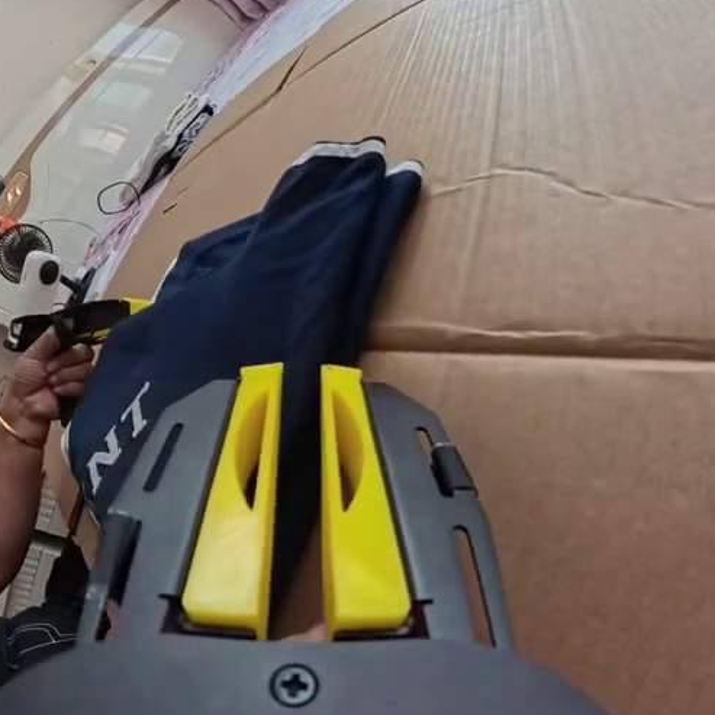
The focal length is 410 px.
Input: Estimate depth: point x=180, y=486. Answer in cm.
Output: 7.3 centimetres
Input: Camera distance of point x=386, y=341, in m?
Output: 0.228 metres
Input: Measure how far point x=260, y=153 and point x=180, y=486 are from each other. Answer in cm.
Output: 58.7 centimetres
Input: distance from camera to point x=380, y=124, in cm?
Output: 34.6 centimetres
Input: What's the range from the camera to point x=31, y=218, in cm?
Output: 127.3 centimetres
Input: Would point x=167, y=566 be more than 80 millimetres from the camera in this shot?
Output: no
